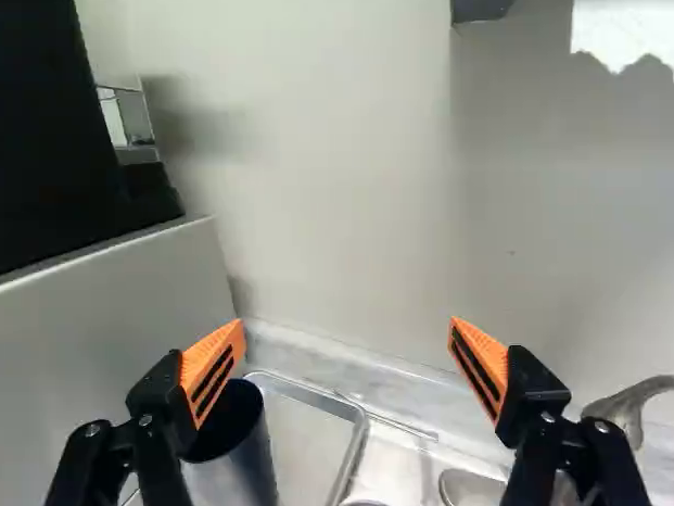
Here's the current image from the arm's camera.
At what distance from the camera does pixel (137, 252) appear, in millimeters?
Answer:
279 millimeters
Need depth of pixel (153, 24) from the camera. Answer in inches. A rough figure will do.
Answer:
15 inches
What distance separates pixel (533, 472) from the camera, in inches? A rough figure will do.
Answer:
3 inches
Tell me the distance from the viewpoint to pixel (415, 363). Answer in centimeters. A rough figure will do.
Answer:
40 centimeters
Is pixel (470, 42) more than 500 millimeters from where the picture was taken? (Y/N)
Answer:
N
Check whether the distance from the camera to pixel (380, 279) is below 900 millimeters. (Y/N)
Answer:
Y
